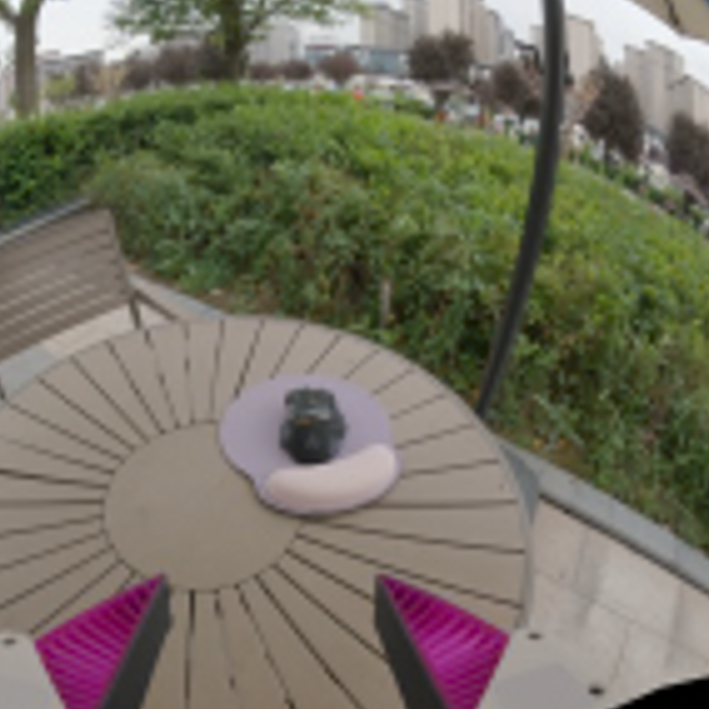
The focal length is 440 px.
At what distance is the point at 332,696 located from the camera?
0.31 meters

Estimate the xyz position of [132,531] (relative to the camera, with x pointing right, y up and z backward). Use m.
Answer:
(-0.246, -0.196, -0.416)

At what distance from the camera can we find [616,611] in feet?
3.73

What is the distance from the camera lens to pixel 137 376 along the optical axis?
0.63 metres

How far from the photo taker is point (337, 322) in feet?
6.90

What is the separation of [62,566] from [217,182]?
252.6cm

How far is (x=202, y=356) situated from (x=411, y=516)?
42.4 cm

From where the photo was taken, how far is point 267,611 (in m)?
0.37

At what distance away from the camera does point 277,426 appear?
579mm

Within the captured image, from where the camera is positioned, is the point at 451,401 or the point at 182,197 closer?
the point at 451,401

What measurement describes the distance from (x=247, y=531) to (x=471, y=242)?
152.9 cm

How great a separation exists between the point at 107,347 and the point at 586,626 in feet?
5.24

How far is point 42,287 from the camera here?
0.94 m

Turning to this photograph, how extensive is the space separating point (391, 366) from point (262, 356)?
0.22m

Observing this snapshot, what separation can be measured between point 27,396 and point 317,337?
51.4 cm

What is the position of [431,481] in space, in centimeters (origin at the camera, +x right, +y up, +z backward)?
(10.3, -15.8, -53.7)

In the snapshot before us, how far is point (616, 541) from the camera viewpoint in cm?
138.8

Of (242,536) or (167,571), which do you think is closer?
(167,571)

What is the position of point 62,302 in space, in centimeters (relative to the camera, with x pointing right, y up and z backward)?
(-77.5, 17.1, -98.9)

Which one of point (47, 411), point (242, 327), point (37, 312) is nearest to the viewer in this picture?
point (47, 411)

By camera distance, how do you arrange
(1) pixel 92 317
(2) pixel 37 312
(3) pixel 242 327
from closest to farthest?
(3) pixel 242 327, (2) pixel 37 312, (1) pixel 92 317

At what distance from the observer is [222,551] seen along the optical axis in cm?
42.0

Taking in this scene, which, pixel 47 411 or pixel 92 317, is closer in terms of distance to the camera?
pixel 47 411
